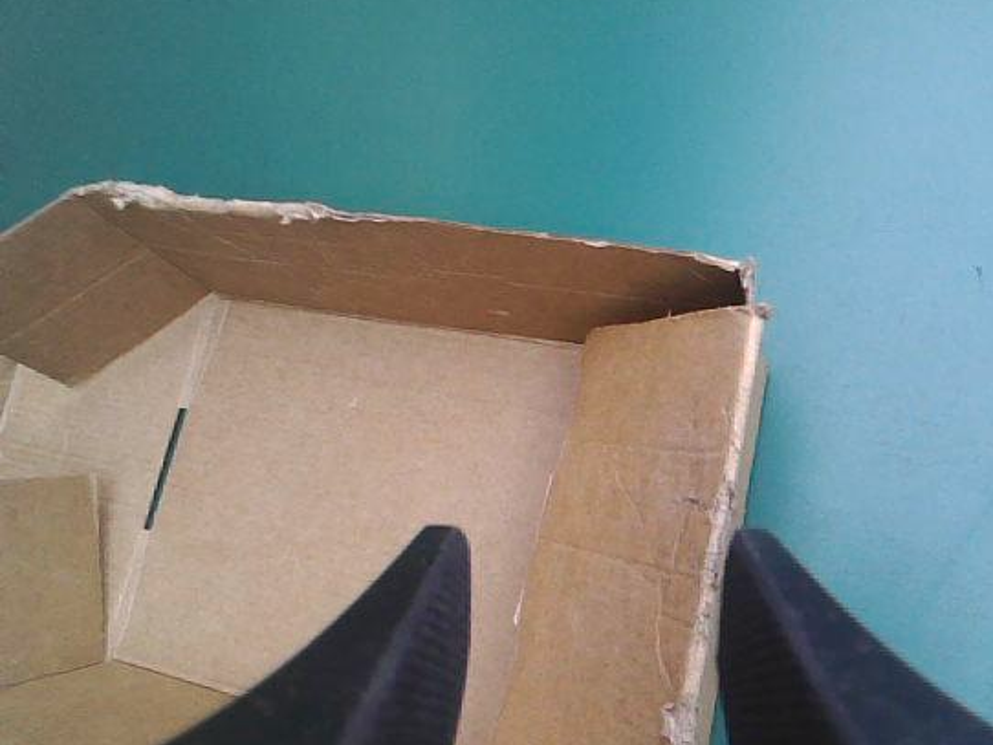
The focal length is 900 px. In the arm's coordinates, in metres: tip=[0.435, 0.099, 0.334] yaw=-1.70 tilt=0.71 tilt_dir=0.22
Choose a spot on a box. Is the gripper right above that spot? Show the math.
Box: at (349, 379)
Spot straight below the gripper: (763, 619)
Error right in the picture ≈ -0.177 m
Error up in the picture ≈ 0.100 m
Picture right, in the arm's axes = (cos(yaw), sin(yaw)) = (cos(-1.70), sin(-1.70)) = (-0.129, -0.992)
Picture up, in the arm's axes = (-sin(yaw), cos(yaw)) = (0.992, -0.129)
Move = error right × picture right + error up × picture up = -0.177 × (-0.129, -0.992) + 0.100 × (0.992, -0.129) = (0.122, 0.163) m
New position = tip + move = (0.435, 0.099) + (0.122, 0.163) = (0.557, 0.262) m
Distance to move = √(0.122² + 0.163²) = 0.204 m
Lined up (within 0.02 m)? 0.204 ≥ 0.02, so no
